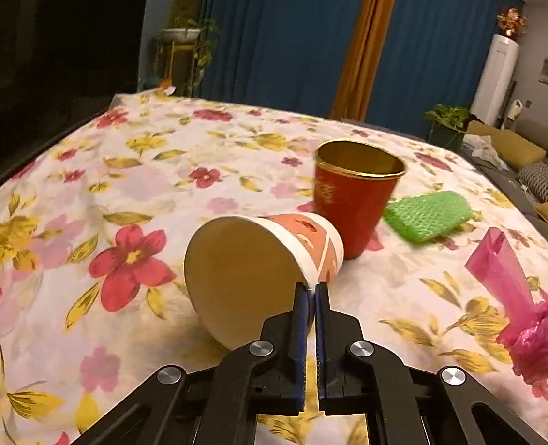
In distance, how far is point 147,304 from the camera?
0.178 meters

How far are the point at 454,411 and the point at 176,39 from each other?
232.3 centimetres

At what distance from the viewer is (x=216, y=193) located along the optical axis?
0.298m

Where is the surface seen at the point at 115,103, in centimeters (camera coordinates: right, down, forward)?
(-34.5, -24.7, 52.6)

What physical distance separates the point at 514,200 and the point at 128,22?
2.621m

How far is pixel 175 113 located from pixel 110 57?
1.248 meters

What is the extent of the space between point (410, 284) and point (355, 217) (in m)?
0.078

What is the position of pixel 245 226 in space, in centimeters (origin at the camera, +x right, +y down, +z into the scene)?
(-1.2, 0.2, 12.8)

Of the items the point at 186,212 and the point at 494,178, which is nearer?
the point at 186,212

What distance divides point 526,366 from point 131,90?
6.711ft

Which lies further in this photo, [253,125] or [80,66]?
[80,66]

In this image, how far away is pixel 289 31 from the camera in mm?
2671

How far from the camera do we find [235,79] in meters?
3.015

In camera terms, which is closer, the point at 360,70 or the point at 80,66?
the point at 80,66

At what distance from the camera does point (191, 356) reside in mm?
154

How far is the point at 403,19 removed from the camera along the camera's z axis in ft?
7.931

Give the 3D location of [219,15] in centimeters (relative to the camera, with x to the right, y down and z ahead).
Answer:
(-66.4, -223.1, 260.5)

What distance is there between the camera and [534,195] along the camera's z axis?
1.608 metres

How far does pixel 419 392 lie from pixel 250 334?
0.312 feet

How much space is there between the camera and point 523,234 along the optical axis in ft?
1.094

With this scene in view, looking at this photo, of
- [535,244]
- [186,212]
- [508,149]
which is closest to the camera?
[186,212]

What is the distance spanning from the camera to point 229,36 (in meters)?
2.738

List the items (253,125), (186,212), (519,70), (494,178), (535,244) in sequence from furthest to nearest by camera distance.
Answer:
(519,70), (494,178), (253,125), (535,244), (186,212)
